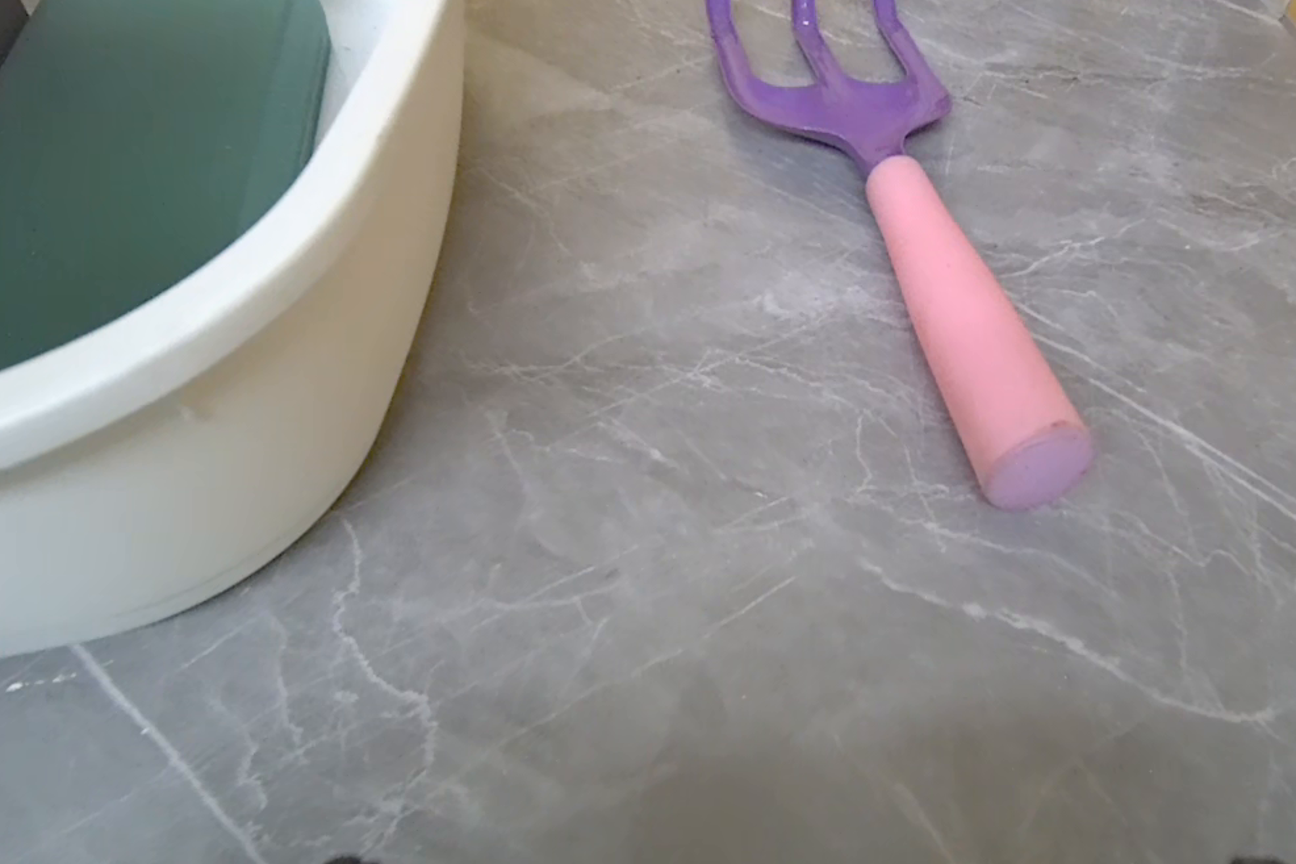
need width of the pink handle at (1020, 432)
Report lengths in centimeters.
My estimate is 2 cm.
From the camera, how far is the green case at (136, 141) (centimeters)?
22 cm or so.
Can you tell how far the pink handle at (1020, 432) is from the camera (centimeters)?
19 cm.
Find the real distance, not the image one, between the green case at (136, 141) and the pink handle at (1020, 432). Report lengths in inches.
9 in or so.
